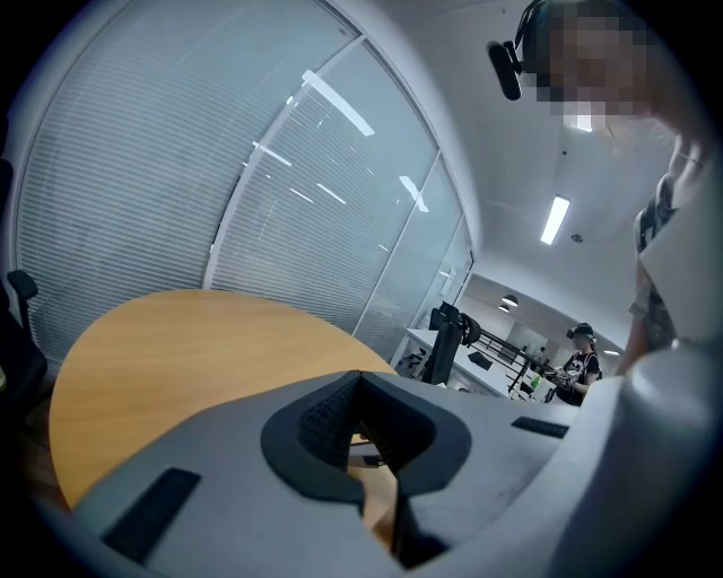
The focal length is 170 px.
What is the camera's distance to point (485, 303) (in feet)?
13.187

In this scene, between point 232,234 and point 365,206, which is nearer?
point 232,234

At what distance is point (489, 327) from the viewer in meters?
3.906

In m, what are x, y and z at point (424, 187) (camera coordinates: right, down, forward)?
(0.530, -0.858, 1.266)

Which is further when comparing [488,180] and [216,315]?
[488,180]

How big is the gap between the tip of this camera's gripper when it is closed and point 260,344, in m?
0.501

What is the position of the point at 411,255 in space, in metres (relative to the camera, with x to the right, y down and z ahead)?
(0.472, -0.318, 1.540)

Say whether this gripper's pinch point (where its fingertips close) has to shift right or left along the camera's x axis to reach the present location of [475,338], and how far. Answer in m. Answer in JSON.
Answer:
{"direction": "right", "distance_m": 0.639}

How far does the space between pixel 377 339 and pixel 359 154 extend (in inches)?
64.01

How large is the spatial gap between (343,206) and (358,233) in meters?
0.204

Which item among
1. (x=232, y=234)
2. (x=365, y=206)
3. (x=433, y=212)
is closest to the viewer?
(x=232, y=234)

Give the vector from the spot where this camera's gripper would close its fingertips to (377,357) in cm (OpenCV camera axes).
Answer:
(7.1, 26.8, 66.7)

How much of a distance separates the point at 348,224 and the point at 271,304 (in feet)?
2.025

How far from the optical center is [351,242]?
1048 mm

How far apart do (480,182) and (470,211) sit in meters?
0.527

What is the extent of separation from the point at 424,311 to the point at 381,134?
83.59 inches

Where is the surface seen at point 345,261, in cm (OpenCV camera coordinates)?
(-10.2, -18.2, 107.6)

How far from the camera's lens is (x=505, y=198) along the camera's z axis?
2.243 meters

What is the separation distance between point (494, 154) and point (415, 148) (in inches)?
71.63

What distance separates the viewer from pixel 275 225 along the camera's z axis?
717mm

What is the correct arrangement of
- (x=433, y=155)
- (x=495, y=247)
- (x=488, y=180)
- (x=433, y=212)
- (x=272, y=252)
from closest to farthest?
(x=272, y=252), (x=433, y=155), (x=433, y=212), (x=488, y=180), (x=495, y=247)

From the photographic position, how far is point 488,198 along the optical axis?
2402 millimetres

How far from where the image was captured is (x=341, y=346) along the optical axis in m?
0.727

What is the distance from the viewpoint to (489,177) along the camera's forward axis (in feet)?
6.864

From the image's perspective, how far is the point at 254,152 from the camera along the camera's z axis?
0.512m

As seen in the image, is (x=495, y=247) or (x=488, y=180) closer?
(x=488, y=180)

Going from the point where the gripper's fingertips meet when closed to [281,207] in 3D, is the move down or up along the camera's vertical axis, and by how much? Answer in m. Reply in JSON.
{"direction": "up", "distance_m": 0.434}
